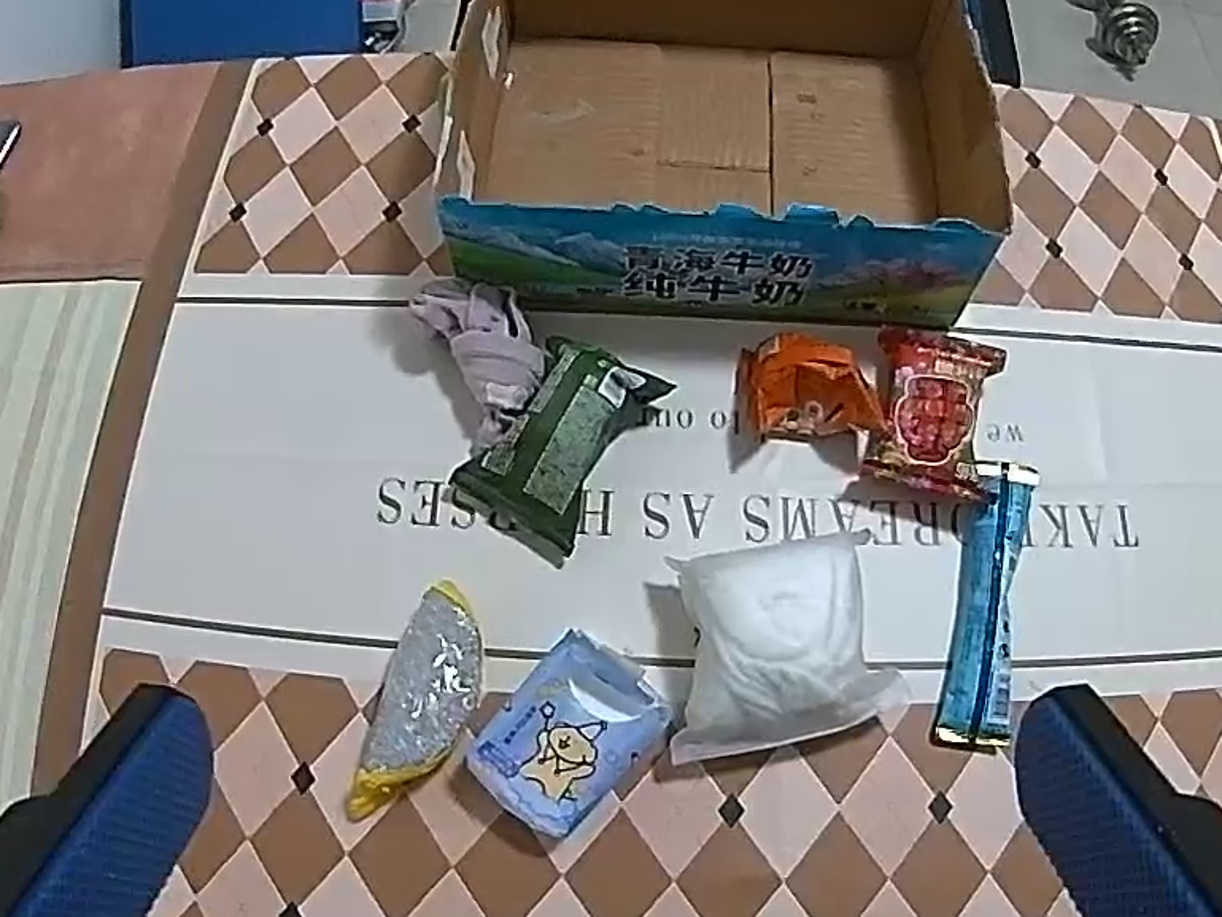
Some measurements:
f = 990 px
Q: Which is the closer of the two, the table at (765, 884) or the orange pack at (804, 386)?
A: The table is closer to the camera.
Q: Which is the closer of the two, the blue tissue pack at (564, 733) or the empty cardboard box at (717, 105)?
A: The blue tissue pack is closer to the camera.
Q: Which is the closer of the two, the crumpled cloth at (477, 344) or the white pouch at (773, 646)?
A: The white pouch is closer to the camera.
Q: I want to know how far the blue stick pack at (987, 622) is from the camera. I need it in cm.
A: 54.8 cm from the camera.
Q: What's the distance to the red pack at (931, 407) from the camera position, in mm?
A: Depth: 585 mm.
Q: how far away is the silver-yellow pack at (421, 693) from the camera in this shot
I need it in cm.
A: Looks like 52.3 cm.
